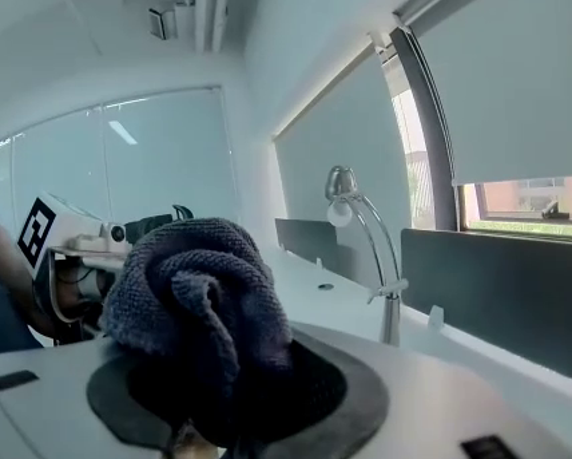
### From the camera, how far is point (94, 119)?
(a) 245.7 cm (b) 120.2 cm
b

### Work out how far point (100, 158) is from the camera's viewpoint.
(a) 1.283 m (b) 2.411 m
a

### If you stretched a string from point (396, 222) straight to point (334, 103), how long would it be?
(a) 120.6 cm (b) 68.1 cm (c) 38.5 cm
b

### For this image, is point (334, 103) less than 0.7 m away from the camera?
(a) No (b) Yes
a

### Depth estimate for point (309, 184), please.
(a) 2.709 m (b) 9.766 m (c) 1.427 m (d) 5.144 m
c

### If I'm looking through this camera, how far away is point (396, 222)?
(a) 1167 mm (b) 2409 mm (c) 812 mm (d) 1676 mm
c

